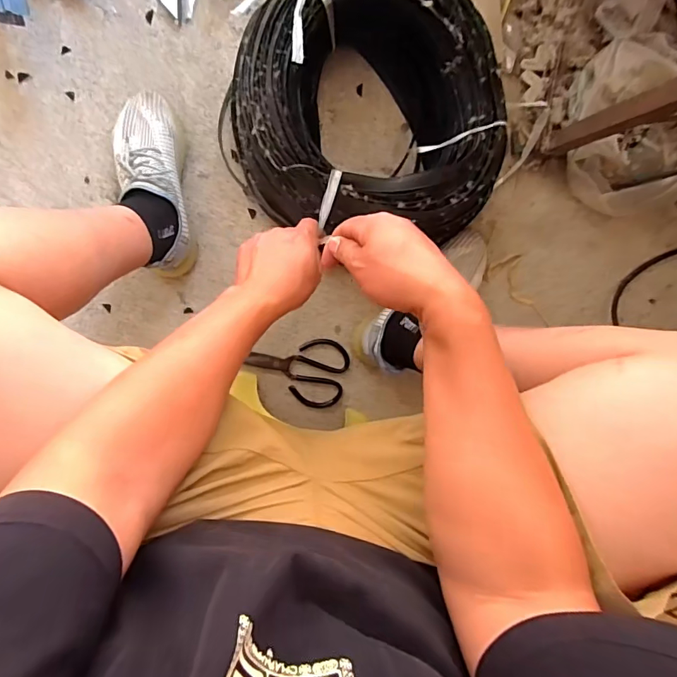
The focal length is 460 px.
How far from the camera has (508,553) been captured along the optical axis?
0.336 meters

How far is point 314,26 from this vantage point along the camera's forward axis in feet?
1.981

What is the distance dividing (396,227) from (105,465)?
1.006ft

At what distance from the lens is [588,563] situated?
35.5 centimetres

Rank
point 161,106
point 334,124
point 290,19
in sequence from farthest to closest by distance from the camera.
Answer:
1. point 334,124
2. point 161,106
3. point 290,19

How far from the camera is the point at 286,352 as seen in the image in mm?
807

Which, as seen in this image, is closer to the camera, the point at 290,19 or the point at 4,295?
the point at 4,295

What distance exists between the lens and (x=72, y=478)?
0.272 metres

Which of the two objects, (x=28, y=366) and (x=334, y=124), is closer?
(x=28, y=366)

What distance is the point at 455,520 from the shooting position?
13.97 inches

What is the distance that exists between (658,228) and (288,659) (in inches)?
35.80

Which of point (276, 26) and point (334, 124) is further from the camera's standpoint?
point (334, 124)

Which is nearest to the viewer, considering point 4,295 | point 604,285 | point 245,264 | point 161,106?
point 4,295

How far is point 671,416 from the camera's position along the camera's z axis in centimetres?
37.9

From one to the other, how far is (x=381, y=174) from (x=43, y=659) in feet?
2.464

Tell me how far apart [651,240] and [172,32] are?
0.888m

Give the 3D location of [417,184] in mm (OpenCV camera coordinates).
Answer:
(109, -219, 647)

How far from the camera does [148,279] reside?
75.6 centimetres

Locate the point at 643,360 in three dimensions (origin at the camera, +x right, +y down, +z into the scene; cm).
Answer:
(25.3, 1.7, 40.8)

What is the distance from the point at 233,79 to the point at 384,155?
27.8 cm

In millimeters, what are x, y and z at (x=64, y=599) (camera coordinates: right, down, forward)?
(-132, 125, 213)

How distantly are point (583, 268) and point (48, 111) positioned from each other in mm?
953

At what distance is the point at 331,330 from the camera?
32.00 inches
